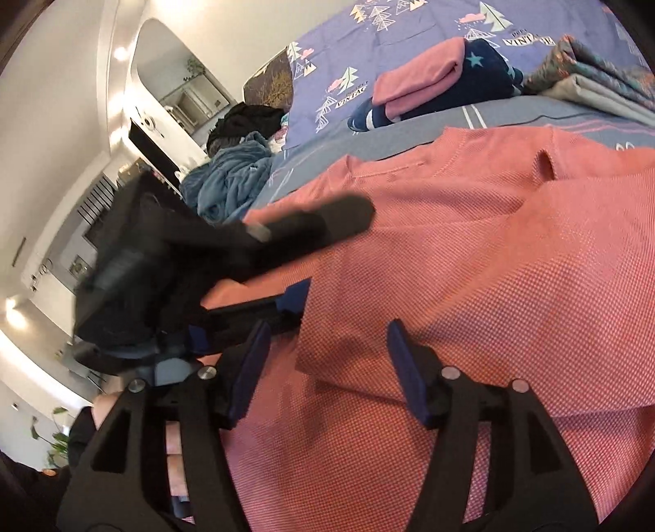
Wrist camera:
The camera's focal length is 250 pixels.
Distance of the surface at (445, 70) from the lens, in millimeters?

Roughly 252 millimeters

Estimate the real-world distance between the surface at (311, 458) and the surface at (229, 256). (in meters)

Roughly 0.101 meters

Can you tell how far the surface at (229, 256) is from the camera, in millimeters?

Roughly 78 millimeters

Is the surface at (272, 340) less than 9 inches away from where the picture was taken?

Yes

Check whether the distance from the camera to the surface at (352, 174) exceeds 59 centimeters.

No

